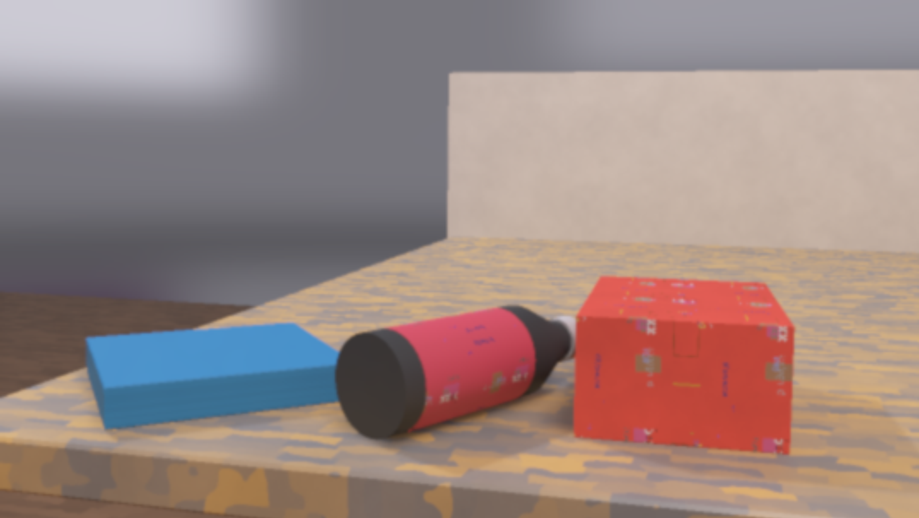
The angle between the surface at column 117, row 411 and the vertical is 0°.
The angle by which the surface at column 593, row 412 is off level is 90°.
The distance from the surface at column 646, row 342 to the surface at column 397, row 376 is 5 inches.
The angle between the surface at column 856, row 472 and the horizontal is 0°.
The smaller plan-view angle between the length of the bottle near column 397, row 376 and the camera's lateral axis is 47°.
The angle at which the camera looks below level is 7°.
